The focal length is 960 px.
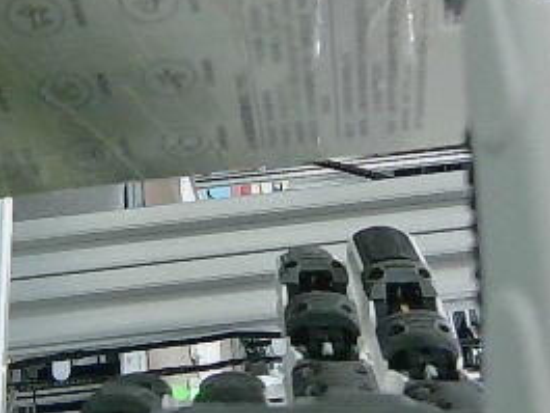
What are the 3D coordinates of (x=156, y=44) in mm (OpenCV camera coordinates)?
(-22, -30, 178)

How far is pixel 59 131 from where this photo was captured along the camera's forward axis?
199 millimetres

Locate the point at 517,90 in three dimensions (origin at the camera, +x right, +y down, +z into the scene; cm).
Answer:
(1.9, -0.9, 7.4)

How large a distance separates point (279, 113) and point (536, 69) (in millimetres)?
127

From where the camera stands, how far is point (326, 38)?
180 mm

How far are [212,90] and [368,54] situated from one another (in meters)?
0.032

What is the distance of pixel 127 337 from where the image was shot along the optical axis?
0.455 metres

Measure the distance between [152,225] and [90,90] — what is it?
0.279 metres

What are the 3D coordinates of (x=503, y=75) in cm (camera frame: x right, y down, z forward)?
(1.8, -1.0, 7.5)

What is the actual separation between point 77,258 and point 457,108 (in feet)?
0.973

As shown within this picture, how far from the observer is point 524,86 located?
7.4 centimetres

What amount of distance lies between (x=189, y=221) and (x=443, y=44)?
0.294 m

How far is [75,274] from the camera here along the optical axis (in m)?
0.459

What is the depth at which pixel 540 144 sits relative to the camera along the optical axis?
72 mm

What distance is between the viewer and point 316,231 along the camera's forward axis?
46.8 centimetres

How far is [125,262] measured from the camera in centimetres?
46.1

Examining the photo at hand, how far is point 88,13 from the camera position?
0.170 meters
